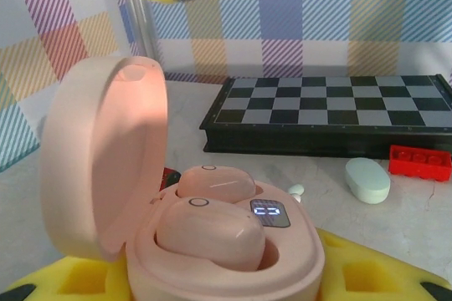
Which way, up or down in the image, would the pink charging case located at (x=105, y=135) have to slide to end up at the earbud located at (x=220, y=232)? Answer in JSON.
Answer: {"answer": "down"}
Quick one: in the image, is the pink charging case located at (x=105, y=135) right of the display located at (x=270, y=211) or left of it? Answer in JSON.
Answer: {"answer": "left"}
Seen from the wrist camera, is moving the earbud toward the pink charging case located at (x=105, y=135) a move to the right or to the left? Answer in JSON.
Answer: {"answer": "left"}
